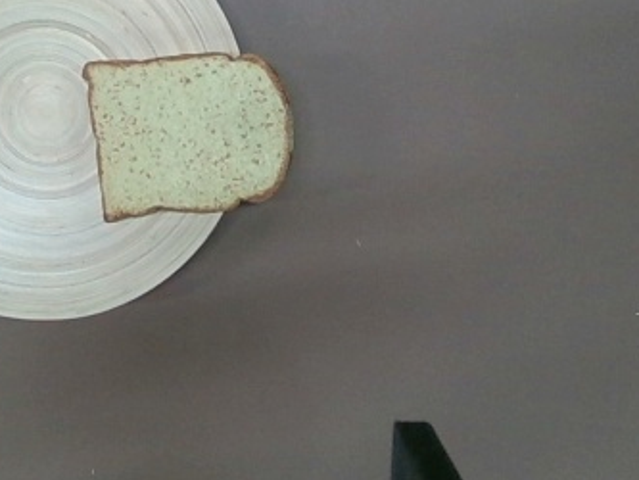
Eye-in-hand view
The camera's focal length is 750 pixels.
> Does the bread measure wider than 8 cm? Answer in JSON.
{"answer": true}
> Would moving the bread left or right bring it to the horizontal centre of the image? Answer in JSON.
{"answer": "right"}
